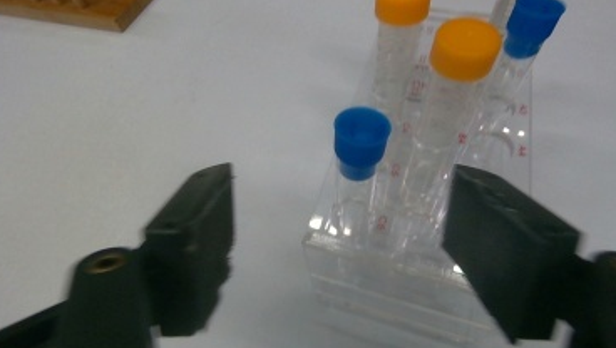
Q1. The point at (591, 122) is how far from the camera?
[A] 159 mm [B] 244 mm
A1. [B] 244 mm

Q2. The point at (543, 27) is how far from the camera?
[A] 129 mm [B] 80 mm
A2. [A] 129 mm

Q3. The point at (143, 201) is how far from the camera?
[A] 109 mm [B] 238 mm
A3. [B] 238 mm

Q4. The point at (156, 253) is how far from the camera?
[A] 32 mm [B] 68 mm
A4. [B] 68 mm

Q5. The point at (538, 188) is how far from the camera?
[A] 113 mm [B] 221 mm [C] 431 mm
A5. [B] 221 mm

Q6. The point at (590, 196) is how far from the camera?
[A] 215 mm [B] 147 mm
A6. [A] 215 mm

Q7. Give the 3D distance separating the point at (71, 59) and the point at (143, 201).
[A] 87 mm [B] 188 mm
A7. [B] 188 mm

